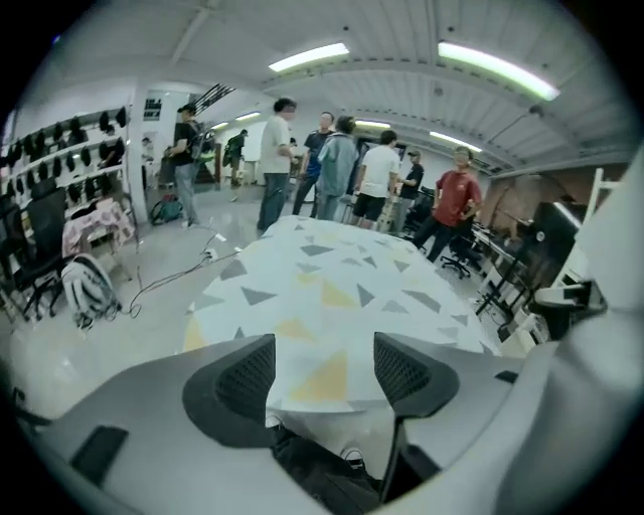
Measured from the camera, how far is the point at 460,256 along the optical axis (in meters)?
2.09

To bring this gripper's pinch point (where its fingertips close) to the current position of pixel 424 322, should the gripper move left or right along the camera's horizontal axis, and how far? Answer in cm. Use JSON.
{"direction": "right", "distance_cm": 21.3}

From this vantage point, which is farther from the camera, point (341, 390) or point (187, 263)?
point (187, 263)

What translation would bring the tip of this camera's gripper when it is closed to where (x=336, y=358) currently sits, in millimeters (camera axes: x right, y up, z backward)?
(10, -94, -89)

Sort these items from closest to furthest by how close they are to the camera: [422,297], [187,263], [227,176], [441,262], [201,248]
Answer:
[422,297] < [187,263] < [201,248] < [441,262] < [227,176]

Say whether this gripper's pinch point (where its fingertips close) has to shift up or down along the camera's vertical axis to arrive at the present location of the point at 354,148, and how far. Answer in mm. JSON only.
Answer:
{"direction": "up", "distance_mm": 1224}

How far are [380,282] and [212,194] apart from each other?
15.510 feet

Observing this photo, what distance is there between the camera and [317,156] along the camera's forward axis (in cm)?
200.8

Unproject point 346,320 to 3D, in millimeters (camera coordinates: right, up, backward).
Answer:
(41, -114, -266)

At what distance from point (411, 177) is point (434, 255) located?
4.758ft

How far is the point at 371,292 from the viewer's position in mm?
350

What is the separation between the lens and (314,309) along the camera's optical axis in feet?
0.90

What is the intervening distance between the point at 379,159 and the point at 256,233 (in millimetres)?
1929

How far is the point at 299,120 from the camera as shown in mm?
3238

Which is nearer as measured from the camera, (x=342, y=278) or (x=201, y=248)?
(x=342, y=278)

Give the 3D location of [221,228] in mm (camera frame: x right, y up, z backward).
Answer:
(-1464, 424, -1910)

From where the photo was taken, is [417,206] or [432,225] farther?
[417,206]

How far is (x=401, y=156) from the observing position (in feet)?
14.23

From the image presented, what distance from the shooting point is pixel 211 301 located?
0.23m

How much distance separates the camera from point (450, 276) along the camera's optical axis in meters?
2.01

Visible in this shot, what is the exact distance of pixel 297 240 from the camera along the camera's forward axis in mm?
501

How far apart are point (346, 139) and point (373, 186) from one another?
779 millimetres

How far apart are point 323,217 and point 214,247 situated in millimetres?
1308

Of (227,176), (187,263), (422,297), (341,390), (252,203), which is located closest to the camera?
(341,390)

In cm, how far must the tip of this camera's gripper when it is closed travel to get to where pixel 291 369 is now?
12.5

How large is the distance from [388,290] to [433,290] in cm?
17.4

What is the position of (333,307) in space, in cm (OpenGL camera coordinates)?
(1.8, -9.5, -28.7)
